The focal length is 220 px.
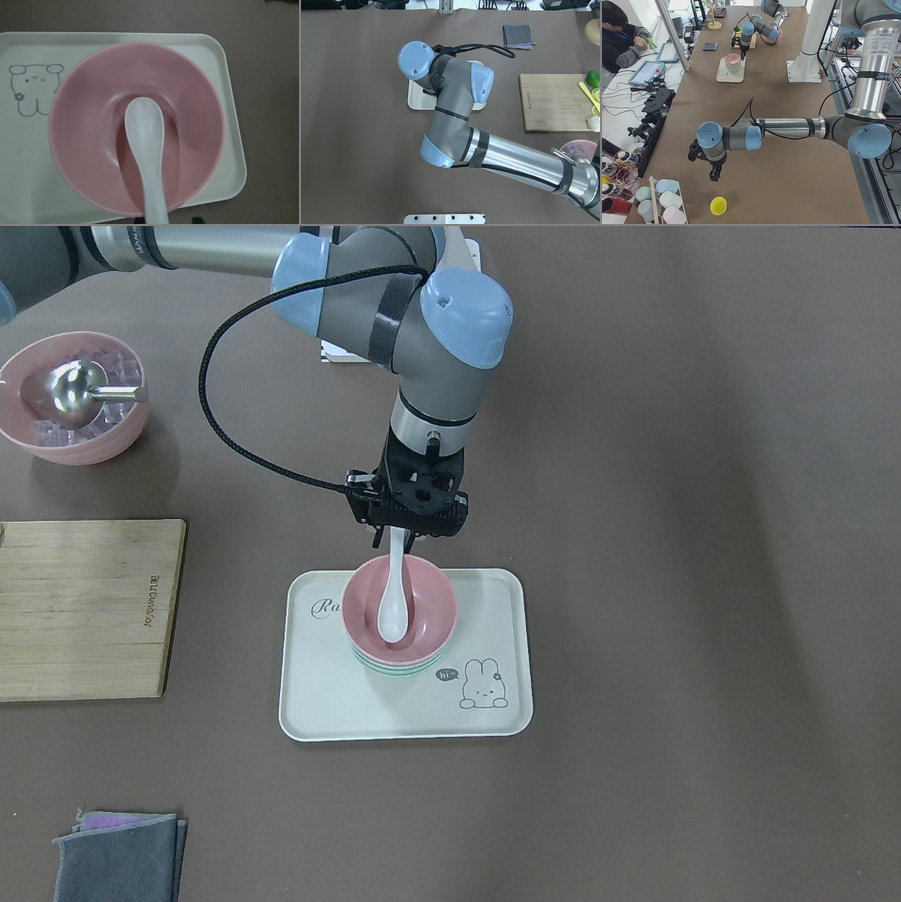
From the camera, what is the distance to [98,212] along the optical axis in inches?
9.14

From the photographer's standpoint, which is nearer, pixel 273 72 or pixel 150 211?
pixel 150 211

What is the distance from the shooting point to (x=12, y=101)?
0.236 meters

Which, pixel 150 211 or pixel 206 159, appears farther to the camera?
pixel 206 159

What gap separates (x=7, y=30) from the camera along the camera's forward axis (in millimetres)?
252

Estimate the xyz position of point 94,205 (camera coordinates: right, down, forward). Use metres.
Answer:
(-0.040, 0.068, 0.155)

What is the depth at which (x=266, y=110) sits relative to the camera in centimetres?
30.8

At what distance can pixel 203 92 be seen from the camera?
209 mm

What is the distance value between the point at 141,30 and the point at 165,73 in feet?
0.357

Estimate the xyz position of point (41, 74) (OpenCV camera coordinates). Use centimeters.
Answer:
(-12.4, -4.3, 24.9)

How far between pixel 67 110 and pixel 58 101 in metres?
0.013

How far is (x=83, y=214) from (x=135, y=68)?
0.161 m

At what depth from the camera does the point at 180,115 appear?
0.228 metres

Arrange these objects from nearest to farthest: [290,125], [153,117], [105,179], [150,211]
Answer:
[150,211] < [105,179] < [153,117] < [290,125]

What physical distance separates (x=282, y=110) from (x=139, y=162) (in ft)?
0.803

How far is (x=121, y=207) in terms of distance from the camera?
163 millimetres

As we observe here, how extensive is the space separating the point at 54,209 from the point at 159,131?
0.138 meters

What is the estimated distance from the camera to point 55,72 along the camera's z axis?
252mm

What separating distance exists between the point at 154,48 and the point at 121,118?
80 millimetres

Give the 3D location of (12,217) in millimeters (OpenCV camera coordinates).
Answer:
(-136, 106, 213)

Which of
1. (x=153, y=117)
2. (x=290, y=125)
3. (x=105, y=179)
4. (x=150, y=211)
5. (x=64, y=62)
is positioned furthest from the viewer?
(x=290, y=125)

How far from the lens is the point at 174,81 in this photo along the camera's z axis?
216 millimetres
